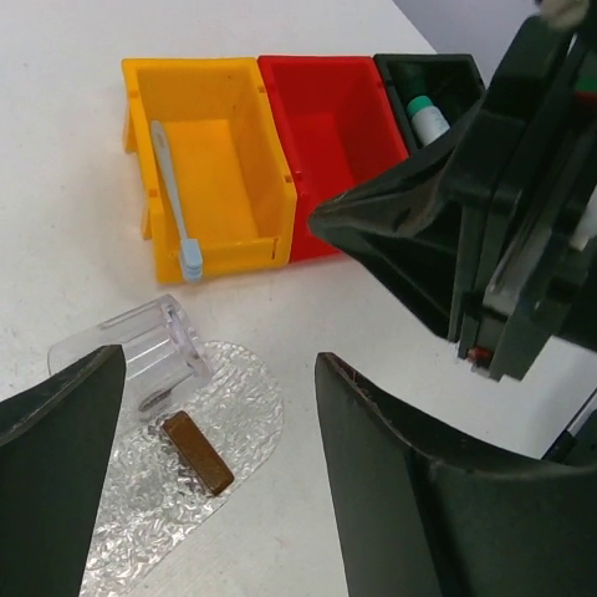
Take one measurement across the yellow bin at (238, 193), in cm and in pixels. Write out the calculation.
Physical span: about 18.5 cm
Edge pixels: (193, 60), (226, 274)
Span in pixels = sqrt((226 - 193)^2 + (274 - 60)^2) = 217 px
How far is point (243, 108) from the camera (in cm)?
45.7
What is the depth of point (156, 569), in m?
0.373
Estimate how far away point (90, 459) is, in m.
0.117
